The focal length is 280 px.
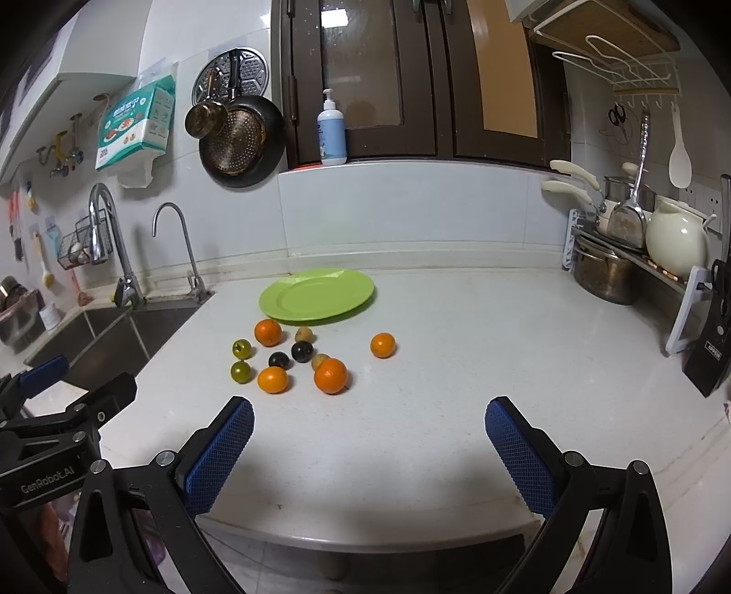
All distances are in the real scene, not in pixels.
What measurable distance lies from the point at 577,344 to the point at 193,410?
1.813ft

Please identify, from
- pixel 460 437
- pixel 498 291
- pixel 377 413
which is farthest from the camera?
pixel 498 291

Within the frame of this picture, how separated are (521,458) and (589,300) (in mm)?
582

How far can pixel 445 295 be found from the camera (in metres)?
0.520

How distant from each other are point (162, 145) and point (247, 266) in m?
0.412

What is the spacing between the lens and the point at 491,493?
19.0 cm

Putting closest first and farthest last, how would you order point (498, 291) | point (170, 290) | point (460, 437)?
point (460, 437) < point (498, 291) < point (170, 290)

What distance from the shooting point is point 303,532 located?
171 mm

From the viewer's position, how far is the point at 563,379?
29.6cm

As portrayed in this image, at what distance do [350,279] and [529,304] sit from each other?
1.180 feet

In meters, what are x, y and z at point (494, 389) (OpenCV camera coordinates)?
(0.147, 0.088, 0.300)

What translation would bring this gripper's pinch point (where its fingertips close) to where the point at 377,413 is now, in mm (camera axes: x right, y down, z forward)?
(7, 69, 157)

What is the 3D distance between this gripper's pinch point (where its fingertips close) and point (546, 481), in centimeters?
8.7

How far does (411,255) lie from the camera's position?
0.633 m

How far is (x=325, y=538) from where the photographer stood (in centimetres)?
16.7

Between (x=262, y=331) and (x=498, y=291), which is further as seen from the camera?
(x=498, y=291)

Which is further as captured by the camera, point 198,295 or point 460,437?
point 198,295

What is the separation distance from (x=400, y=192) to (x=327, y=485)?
56.3 centimetres

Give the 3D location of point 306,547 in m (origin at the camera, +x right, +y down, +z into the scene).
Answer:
(-0.051, 0.189, 0.166)

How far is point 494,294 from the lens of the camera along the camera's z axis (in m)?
0.511

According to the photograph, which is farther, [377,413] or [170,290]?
[170,290]

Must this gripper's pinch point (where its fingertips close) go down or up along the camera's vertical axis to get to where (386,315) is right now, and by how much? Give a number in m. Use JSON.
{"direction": "up", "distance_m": 0.036}

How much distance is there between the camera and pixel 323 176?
56.1 cm

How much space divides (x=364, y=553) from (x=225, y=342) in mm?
377

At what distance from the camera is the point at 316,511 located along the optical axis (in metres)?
0.189

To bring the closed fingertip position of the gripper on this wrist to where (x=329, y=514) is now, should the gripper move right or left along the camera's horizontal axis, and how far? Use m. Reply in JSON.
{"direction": "left", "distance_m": 0.034}

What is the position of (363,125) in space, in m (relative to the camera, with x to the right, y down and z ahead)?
(-0.015, -0.454, 0.569)
